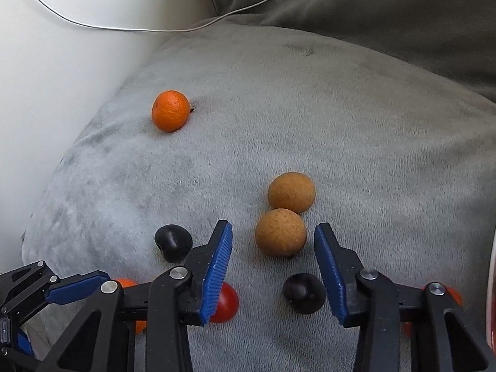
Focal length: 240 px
**Question:** Suppose the small brown fruit @ column 280, row 234 and the large orange @ column 171, row 109 traded spots. Would the small brown fruit @ column 280, row 234 then be nearer the camera than the large orange @ column 171, row 109?
**Answer:** no

**Question:** Would the horizontal pixel coordinate of the centre be larger than that of the large orange @ column 171, row 109?
**Answer:** yes

**Question:** To crop the cherry tomato @ column 227, row 308 out of the photo while keeping the large orange @ column 171, row 109, which edge should you trim from: bottom or top?
**Answer:** bottom

**Question:** Which side of the small brown fruit @ column 280, row 234, left or right in the camera view, faces away from the large orange @ column 171, row 109?
**Answer:** right

**Question:** If the true camera distance of the small brown fruit @ column 280, row 234 were mistakenly recorded as the distance of the large orange @ column 171, row 109, would the recorded value for the large orange @ column 171, row 109 be too high or too low?
**Answer:** too low

**Question:** Reading the photo as a north-up map, which of the small brown fruit @ column 280, row 234 or the cherry tomato @ column 227, row 308 would you reach first when walking in from its northern edge?
**Answer:** the small brown fruit

